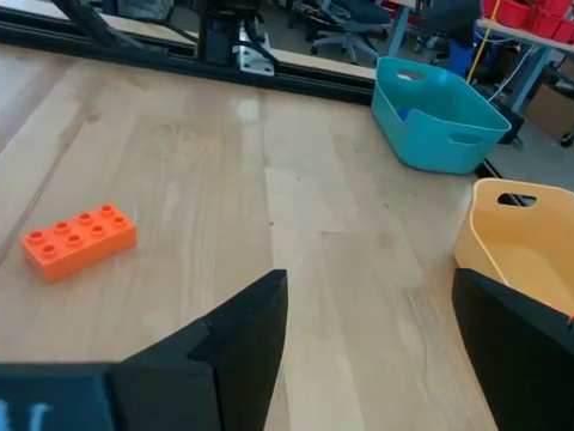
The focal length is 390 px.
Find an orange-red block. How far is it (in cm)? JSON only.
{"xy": [63, 247], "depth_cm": 25.6}
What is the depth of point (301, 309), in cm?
29.2
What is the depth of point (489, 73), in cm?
359.5
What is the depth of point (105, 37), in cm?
49.1
